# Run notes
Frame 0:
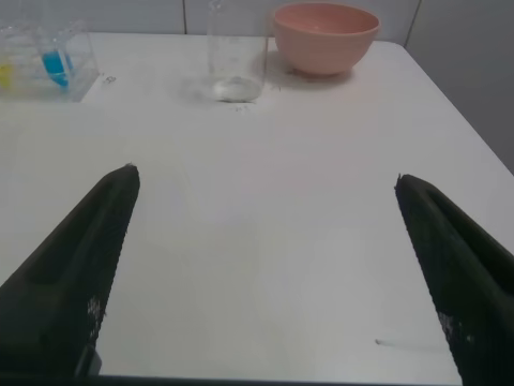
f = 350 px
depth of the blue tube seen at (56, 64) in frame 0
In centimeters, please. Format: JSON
{"value_cm": 41.2}
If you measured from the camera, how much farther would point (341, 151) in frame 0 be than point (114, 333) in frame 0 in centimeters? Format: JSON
{"value_cm": 16.3}
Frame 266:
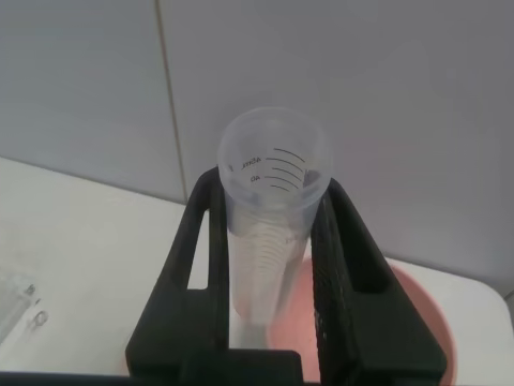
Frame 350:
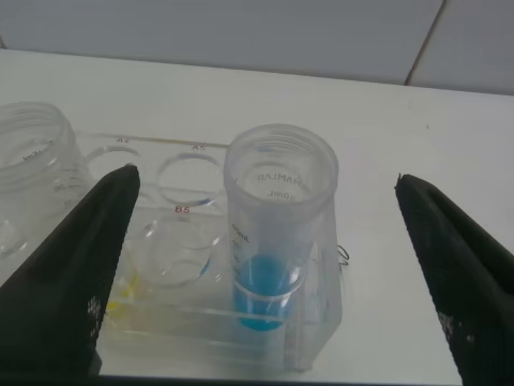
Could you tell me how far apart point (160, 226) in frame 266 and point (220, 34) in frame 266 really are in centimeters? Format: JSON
{"value_cm": 24.8}
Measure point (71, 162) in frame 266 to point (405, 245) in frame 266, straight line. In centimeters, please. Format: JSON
{"value_cm": 44.5}
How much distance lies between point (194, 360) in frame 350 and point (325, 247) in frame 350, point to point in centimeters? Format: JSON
{"value_cm": 10.1}
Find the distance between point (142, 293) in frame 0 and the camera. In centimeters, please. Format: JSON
{"value_cm": 24.1}
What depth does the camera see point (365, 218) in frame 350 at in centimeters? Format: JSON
{"value_cm": 23.6}
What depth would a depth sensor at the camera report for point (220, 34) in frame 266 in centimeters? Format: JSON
{"value_cm": 28.5}
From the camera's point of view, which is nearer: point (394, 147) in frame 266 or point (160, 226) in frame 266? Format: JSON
{"value": "point (394, 147) in frame 266"}
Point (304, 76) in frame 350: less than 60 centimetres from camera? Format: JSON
{"value": true}
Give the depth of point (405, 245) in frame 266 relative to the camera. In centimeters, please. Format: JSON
{"value_cm": 40.2}
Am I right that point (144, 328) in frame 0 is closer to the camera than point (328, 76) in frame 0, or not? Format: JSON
{"value": true}
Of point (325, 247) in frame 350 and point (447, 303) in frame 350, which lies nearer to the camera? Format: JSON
{"value": "point (447, 303) in frame 350"}
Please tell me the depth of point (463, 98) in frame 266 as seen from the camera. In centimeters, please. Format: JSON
{"value_cm": 27.0}
